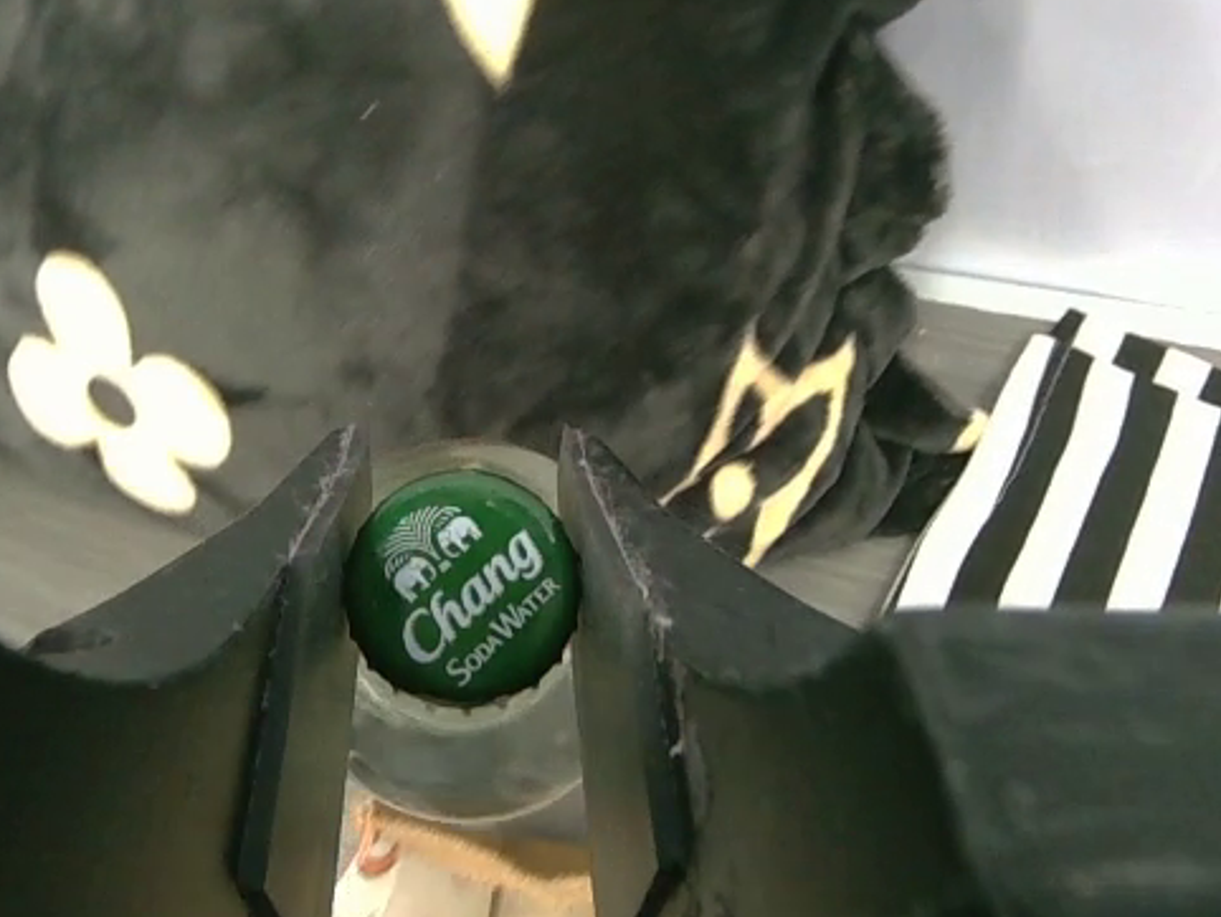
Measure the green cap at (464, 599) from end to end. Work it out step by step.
Real span: about 2.4 cm
Edge pixels: (425, 480), (497, 696)
Apparent span = sqrt((497 - 425)^2 + (696 - 480)^2) = 228 px
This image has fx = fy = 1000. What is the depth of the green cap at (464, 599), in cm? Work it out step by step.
Depth = focal length * real span / apparent span = 1000 * 2.4 / 228 = 10.5 cm
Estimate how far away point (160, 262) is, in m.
0.340
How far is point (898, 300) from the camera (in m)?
0.432
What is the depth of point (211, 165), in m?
0.319
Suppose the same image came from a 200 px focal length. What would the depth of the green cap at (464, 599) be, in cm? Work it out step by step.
Depth = focal length * real span / apparent span = 200 * 2.4 / 228 = 2.1 cm
